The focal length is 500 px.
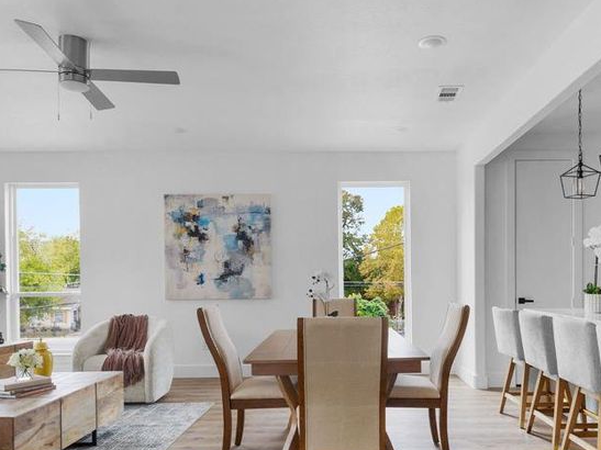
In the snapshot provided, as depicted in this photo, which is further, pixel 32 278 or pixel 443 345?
pixel 32 278

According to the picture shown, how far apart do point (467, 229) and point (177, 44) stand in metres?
3.42

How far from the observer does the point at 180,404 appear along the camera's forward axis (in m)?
4.54

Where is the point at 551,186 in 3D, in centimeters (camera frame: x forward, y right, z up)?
(499, 255, 39)

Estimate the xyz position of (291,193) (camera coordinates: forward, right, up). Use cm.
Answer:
(592, -9, 35)

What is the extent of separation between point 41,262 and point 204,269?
1.96 m

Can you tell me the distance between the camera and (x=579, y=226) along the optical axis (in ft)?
16.1

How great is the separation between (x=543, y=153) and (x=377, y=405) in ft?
12.7

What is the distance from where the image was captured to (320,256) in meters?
5.81

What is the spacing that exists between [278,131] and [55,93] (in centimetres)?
193

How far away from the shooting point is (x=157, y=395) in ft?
15.1

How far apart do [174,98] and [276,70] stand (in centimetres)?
106

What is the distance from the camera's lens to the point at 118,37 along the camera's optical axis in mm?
3145

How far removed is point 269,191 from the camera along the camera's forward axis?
593cm

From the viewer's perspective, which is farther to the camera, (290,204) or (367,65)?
(290,204)

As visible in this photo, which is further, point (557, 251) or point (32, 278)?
point (32, 278)

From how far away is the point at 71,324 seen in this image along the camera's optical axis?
6.02m

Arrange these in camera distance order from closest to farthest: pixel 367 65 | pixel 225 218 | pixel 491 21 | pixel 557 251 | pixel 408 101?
pixel 491 21
pixel 367 65
pixel 408 101
pixel 557 251
pixel 225 218

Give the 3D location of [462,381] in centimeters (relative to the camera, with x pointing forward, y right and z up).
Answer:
(522, 175, -169)

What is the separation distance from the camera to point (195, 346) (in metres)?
5.80

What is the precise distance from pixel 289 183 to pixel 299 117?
137cm

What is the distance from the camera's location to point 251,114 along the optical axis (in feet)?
15.1

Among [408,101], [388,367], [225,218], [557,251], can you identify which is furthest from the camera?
[225,218]
